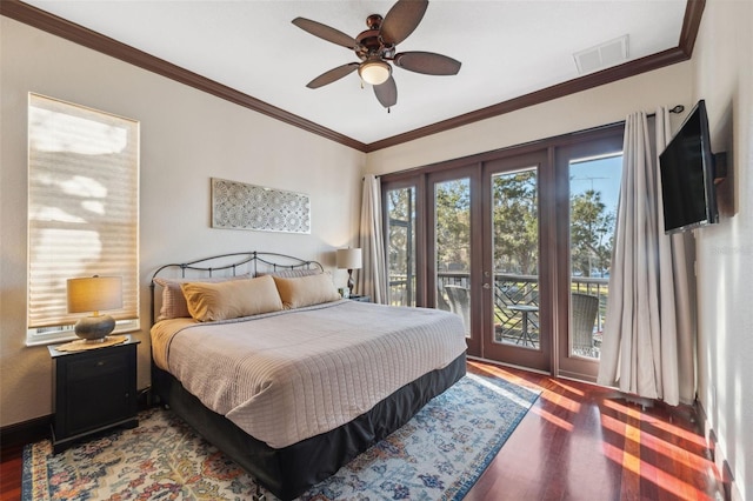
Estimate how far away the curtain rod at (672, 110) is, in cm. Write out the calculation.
Endpoints: (648, 117), (684, 106)
True size ≈ 31.9 cm
Size in the image = √((684 - 648)² + (117 - 106)²) = 38 px
Focal length ≈ 330 px
Depth = focal length × true size / size in the image = 330 × 31.9 / 38 = 277.0 cm
